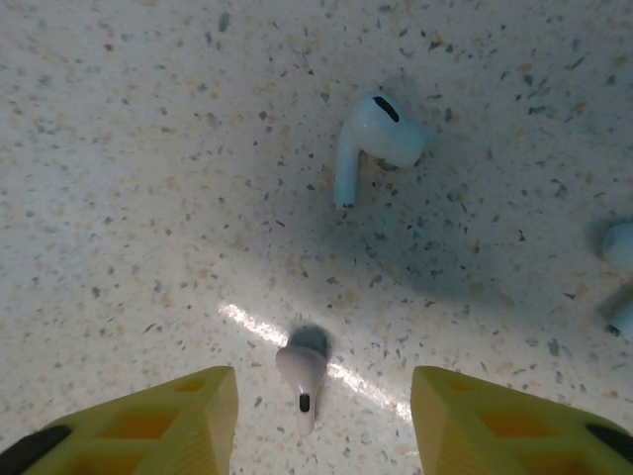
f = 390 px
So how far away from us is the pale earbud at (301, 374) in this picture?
11.8 centimeters

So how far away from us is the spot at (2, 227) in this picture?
14.9 centimeters

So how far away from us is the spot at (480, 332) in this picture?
11.5 centimeters

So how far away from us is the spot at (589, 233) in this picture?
10.3 centimeters

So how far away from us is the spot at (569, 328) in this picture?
10.9 centimeters

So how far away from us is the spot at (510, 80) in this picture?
10.1 centimeters

